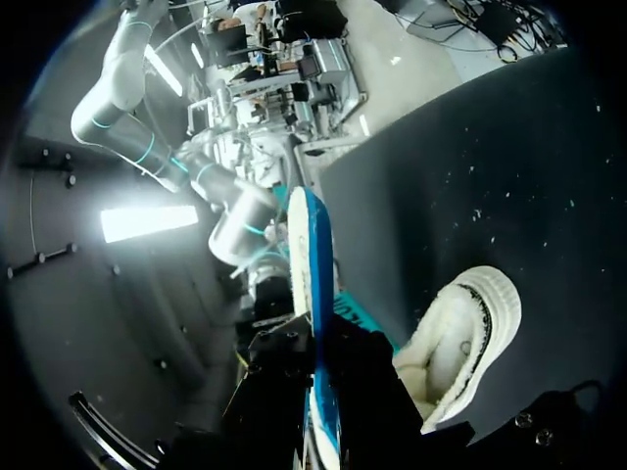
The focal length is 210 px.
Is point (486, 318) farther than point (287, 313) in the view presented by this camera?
No

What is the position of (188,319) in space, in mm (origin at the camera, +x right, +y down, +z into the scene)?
(-2315, 1391, 2935)

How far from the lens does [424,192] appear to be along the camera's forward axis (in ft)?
0.646

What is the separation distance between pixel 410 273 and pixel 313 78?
87.39 inches

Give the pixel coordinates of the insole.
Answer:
(311, 284)

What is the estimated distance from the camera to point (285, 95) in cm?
312.7

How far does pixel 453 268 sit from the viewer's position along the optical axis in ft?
0.589

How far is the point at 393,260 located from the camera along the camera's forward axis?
31.4 cm

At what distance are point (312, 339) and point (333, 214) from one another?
549mm

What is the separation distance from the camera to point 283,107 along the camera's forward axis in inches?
128.77

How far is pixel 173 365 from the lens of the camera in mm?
2087

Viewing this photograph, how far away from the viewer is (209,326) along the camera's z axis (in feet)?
11.944

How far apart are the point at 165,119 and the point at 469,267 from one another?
15.107 ft

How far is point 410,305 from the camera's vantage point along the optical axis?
28.5 cm

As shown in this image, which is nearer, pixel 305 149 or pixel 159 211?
pixel 305 149

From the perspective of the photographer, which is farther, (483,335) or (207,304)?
(207,304)

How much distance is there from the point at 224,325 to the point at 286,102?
484.7cm

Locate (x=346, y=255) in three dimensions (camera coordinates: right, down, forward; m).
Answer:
(0.076, 0.041, 0.591)
